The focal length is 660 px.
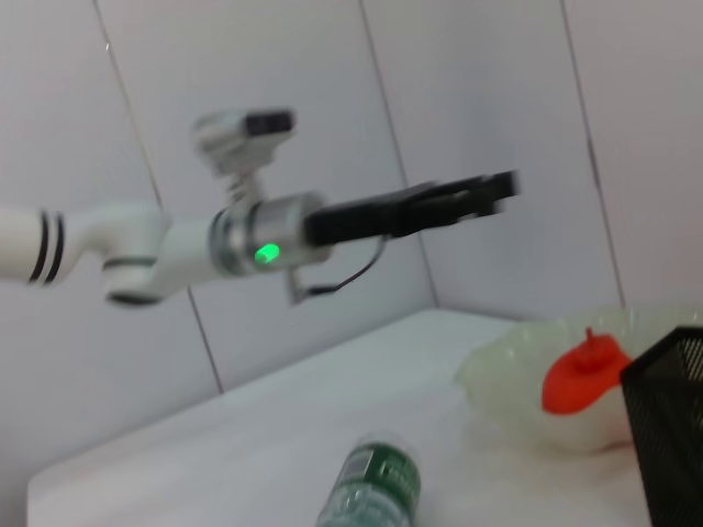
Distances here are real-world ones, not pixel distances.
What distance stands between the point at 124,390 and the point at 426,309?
46.5cm

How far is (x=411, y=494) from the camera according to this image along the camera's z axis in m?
0.452

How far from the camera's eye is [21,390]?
2.682 ft

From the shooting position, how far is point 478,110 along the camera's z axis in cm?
81.8

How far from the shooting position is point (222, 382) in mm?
928

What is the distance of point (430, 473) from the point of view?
0.543 m

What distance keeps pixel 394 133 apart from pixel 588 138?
0.390 meters

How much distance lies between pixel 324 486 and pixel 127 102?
553 millimetres

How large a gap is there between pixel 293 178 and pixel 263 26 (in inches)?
8.20

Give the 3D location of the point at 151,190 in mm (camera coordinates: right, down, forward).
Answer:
(-271, -97, 870)

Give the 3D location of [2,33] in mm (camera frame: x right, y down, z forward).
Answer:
(-418, -272, 786)

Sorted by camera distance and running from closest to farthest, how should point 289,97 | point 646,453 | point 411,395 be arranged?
point 646,453 → point 411,395 → point 289,97

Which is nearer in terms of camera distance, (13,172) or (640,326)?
(640,326)

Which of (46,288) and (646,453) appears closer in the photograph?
(646,453)

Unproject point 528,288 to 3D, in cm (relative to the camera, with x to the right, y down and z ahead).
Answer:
(21.4, 2.9, 83.8)

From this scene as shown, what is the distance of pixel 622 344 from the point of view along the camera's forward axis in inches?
23.96

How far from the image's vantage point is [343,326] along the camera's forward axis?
1005 mm

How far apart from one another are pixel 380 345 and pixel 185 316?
10.65 inches

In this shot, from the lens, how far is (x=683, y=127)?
1.886 feet

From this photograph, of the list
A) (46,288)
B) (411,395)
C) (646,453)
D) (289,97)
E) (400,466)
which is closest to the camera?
(646,453)

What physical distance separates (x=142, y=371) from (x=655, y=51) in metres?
0.698

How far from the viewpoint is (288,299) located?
966 mm

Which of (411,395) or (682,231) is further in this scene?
(411,395)
